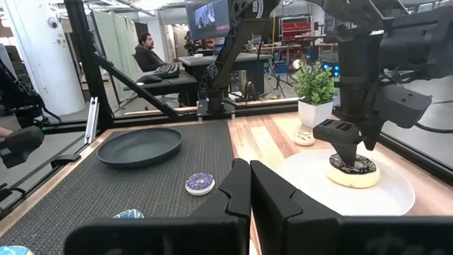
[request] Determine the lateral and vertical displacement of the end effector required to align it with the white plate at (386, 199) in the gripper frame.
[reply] Right by 8.6 in and down by 6.1 in.
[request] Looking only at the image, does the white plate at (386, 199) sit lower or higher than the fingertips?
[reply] Lower.
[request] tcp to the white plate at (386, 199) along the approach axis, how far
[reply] About 7.1 in.
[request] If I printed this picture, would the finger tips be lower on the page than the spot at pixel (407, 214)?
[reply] No.
